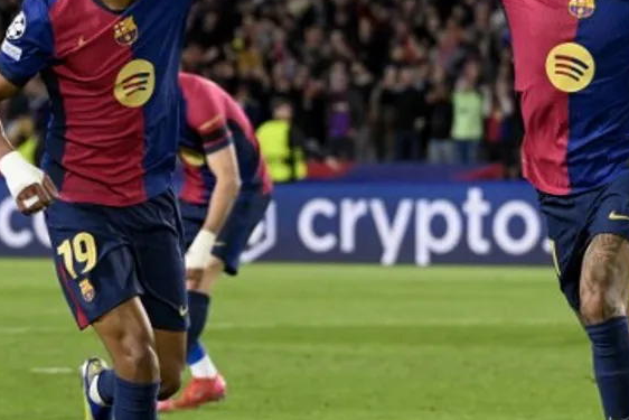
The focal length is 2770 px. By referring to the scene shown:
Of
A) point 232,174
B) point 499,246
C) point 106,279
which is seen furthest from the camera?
point 499,246

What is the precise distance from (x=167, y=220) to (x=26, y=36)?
79 centimetres

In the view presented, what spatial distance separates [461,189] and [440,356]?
13730 mm

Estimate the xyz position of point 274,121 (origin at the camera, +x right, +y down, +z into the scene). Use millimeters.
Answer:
(-498, -1109, 34712)

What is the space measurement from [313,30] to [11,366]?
759 inches

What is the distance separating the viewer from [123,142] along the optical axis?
940 centimetres

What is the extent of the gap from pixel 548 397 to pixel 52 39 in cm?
703

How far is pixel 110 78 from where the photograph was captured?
940 centimetres

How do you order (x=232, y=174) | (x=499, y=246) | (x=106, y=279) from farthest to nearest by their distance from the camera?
(x=499, y=246) > (x=232, y=174) > (x=106, y=279)

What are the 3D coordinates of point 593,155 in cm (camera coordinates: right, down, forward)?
(98, -19, 971)

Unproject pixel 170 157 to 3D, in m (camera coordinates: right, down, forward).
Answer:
(-0.50, -0.18, 9.57)

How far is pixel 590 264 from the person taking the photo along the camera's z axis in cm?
956

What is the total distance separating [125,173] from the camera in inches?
369

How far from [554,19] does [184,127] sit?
18.5ft

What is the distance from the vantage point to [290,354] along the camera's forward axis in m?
19.5

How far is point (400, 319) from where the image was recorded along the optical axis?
2337 cm

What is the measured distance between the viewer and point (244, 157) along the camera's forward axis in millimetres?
16065

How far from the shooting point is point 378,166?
35.1 m

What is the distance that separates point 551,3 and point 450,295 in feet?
57.0

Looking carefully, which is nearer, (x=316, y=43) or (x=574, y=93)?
(x=574, y=93)

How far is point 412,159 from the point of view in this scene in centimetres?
3558

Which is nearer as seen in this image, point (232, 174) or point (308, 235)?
point (232, 174)

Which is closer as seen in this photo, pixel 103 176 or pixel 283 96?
pixel 103 176
